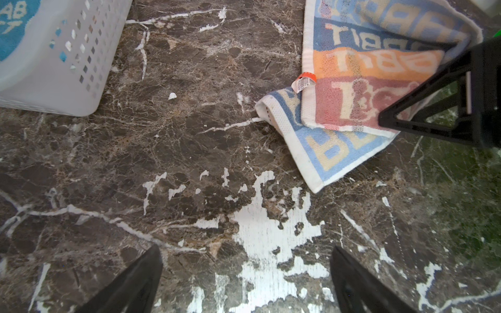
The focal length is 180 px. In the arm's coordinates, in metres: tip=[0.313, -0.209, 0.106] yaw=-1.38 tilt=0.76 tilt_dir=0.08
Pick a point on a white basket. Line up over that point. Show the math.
White basket: at (54, 71)
Spot straight below the gripper: (233, 235)
Offset right in the image ≈ -0.139 m
Offset up in the image ≈ 0.120 m
Image right, in the arm's axes = (cos(yaw), sin(yaw)) = (cos(-1.38), sin(-1.38)) = (0.190, -0.982)
Image up, in the arm's axes = (-sin(yaw), cos(yaw)) = (0.982, 0.190)
Move = offset right × image right + offset up × image up = -0.139 × (0.190, -0.982) + 0.120 × (0.982, 0.190) = (0.091, 0.159) m
Target = tip + move = (0.313, -0.209) + (0.091, 0.159) = (0.404, -0.050) m
Distance to move = √(0.091² + 0.159²) = 0.183 m
Lined up already (within 0.02 m)? 0.183 ≥ 0.02, so no
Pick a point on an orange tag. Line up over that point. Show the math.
Orange tag: at (306, 79)
Spot straight below the gripper: (233, 235)
Offset right in the image ≈ 0.084 m
Offset up in the image ≈ 0.161 m
Image right, in the arm's axes = (cos(yaw), sin(yaw)) = (cos(-1.38), sin(-1.38)) = (0.190, -0.982)
Image up, in the arm's axes = (-sin(yaw), cos(yaw)) = (0.982, 0.190)
Move = offset right × image right + offset up × image up = 0.084 × (0.190, -0.982) + 0.161 × (0.982, 0.190) = (0.174, -0.052) m
Target = tip + move = (0.313, -0.209) + (0.174, -0.052) = (0.487, -0.261) m
Distance to move = √(0.174² + (-0.052)²) = 0.182 m
Lined up already (within 0.02 m)? 0.182 ≥ 0.02, so no
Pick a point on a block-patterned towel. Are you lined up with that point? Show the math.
Block-patterned towel: at (376, 38)
Spot straight below the gripper: (233, 235)
Offset right in the image ≈ 0.205 m
Offset up in the image ≈ 0.246 m
Image right, in the arm's axes = (cos(yaw), sin(yaw)) = (cos(-1.38), sin(-1.38)) = (0.190, -0.982)
Image up, in the arm's axes = (-sin(yaw), cos(yaw)) = (0.982, 0.190)
Move = offset right × image right + offset up × image up = 0.205 × (0.190, -0.982) + 0.246 × (0.982, 0.190) = (0.281, -0.155) m
Target = tip + move = (0.313, -0.209) + (0.281, -0.155) = (0.594, -0.364) m
Distance to move = √(0.281² + (-0.155)²) = 0.321 m
Lined up (within 0.02 m)? 0.321 ≥ 0.02, so no
